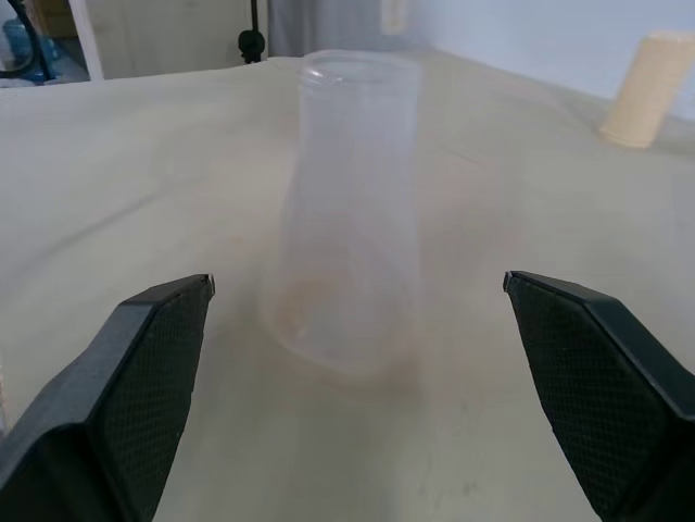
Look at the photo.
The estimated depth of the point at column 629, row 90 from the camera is 48.1 cm.
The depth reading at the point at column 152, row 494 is 6.8 cm.
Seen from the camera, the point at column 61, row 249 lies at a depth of 27.5 cm.
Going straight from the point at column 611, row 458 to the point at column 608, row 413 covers 0.7 cm.
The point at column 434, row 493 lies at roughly 15.2 cm from the camera.
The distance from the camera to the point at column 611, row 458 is 6.6 cm.
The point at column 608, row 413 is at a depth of 6.7 cm.
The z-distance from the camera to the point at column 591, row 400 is 7.1 cm.
